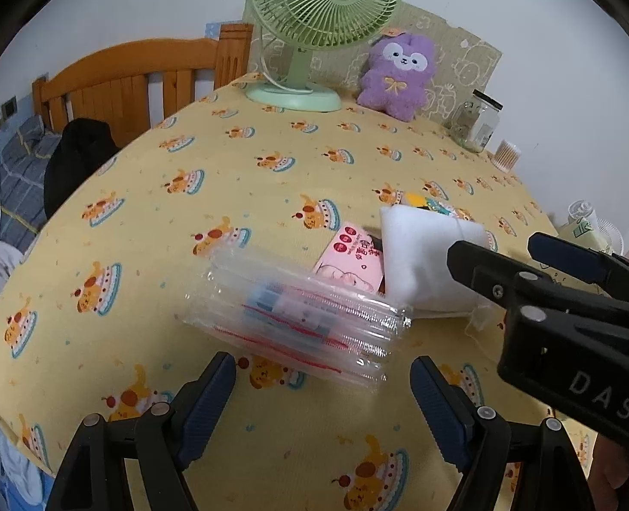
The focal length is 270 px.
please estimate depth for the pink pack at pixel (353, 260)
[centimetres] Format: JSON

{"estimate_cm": 16.4}

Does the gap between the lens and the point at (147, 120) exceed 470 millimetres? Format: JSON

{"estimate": true}

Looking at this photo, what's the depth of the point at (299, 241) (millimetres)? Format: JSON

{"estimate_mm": 180}

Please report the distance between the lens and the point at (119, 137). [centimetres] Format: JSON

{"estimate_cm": 61.8}

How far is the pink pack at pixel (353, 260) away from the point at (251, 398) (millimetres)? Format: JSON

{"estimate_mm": 100}

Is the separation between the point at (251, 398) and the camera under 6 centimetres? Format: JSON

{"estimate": false}

